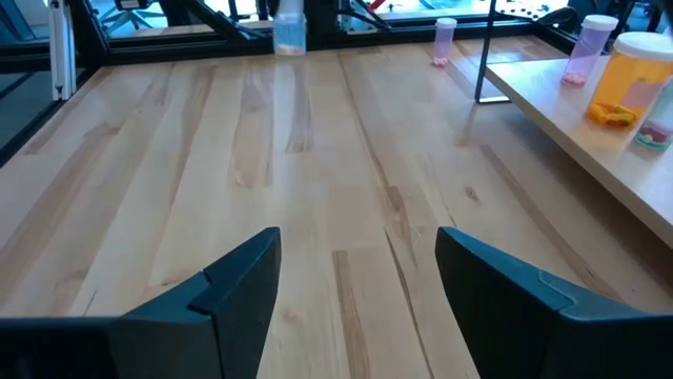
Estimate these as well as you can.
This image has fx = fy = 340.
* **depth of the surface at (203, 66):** 52 cm
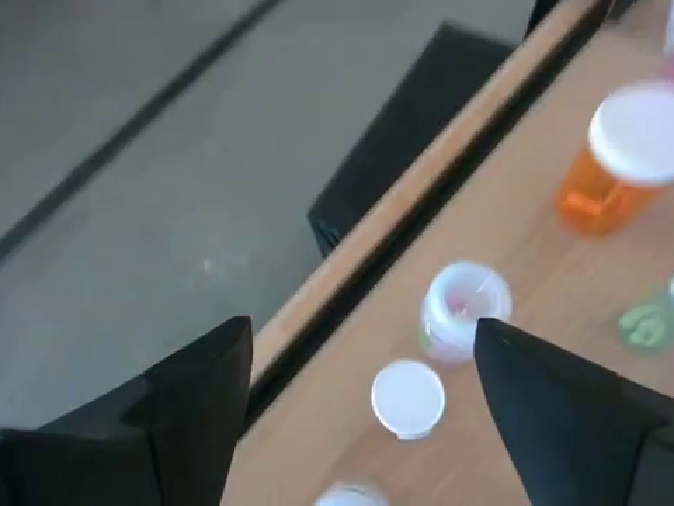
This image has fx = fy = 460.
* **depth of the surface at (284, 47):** 140 cm
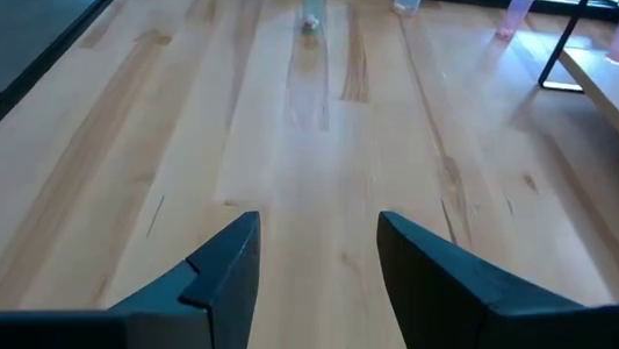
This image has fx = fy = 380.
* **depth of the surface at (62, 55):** 37 cm
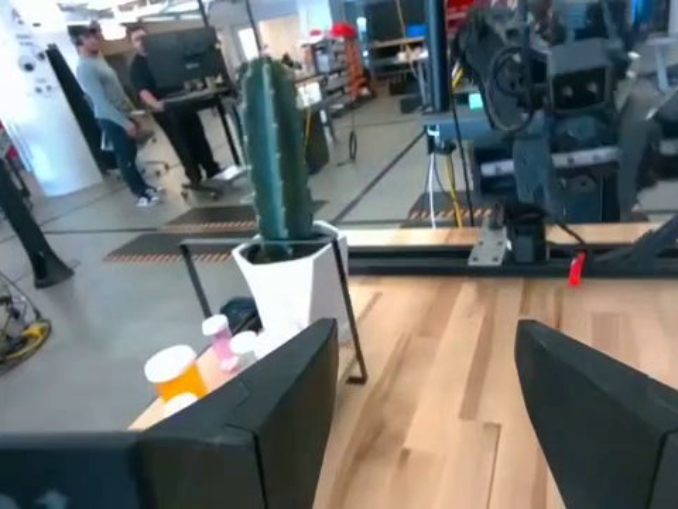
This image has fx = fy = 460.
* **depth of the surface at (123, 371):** 201 cm
